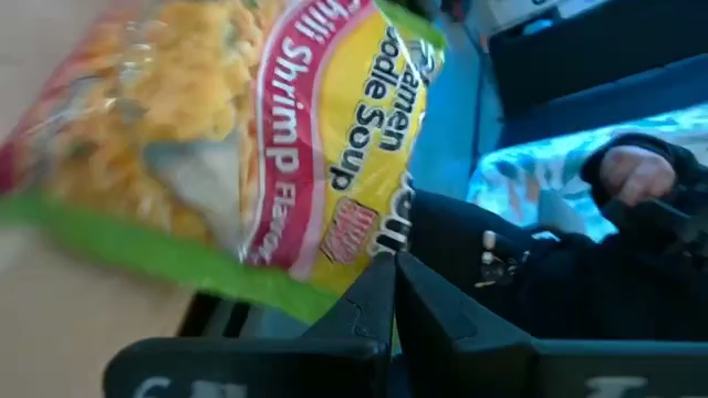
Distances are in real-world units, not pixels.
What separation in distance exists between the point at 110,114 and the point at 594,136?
8.121 ft

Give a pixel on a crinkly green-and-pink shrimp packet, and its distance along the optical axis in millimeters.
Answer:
(221, 144), 99 millimeters

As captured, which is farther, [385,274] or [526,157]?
[526,157]

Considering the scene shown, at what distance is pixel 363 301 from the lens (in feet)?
0.237

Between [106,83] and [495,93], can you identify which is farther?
[495,93]

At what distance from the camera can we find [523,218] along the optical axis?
216.3 cm

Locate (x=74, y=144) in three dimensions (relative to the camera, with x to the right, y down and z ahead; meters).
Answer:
(-0.075, -0.016, 0.094)

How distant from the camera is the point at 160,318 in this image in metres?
0.118

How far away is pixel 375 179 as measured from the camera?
119mm

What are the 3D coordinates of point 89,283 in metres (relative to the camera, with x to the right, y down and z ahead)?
(-0.079, 0.024, 0.105)

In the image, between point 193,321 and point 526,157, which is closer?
point 193,321

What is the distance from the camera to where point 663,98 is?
2027 mm

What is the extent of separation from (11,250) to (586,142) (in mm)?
2449

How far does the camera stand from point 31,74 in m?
0.102

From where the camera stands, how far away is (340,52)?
11.3 centimetres

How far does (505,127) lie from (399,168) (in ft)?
9.922

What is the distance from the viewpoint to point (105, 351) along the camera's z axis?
0.105m

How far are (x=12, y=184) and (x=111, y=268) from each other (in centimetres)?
3.3
